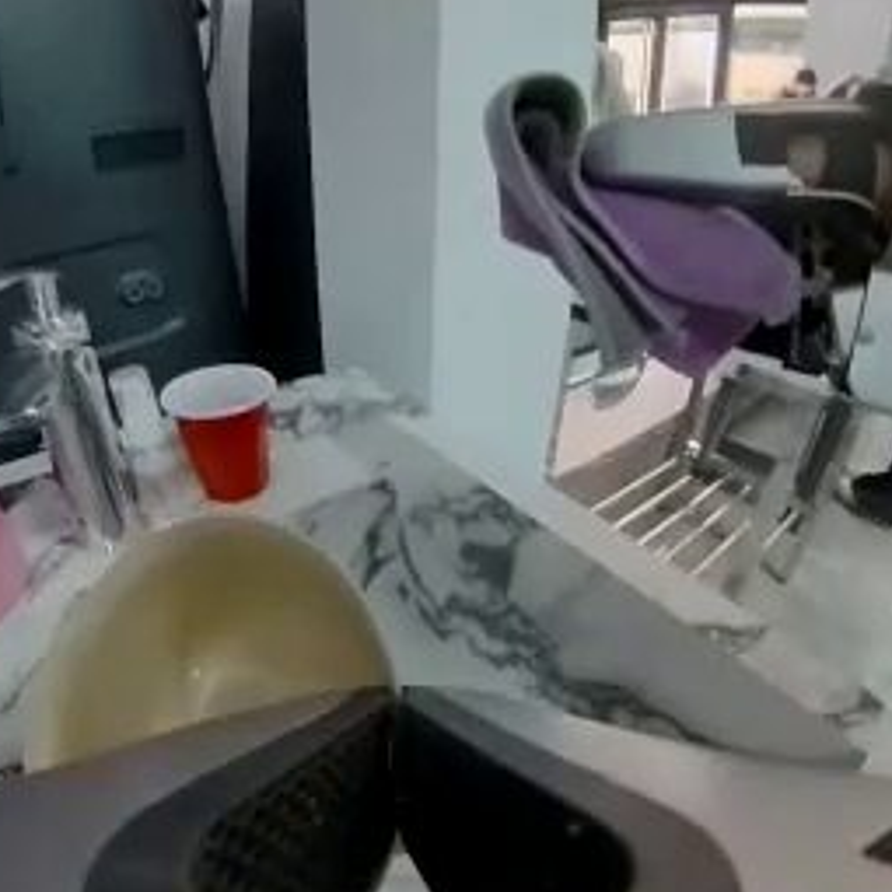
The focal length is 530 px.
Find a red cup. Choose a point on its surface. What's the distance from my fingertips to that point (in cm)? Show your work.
Where the fingertips would meet: at (425, 680), depth: about 11.0 cm
Red cup: at (222, 407), depth: about 32.9 cm
Forward = object depth - fingertip depth = 32.9 - 11.0 = 21.9 cm
Right of the fingertips: about -11.4 cm
Down from the fingertips: about -7.2 cm
Straight-line distance = sqrt(forward^2 + right^2 + down^2) = sqrt(21.9^2 + (-11.4)^2 + (-7.2)^2) = 25.7 cm
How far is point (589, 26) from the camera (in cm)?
43.1
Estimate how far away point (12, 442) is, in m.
0.51
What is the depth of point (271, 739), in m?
0.08
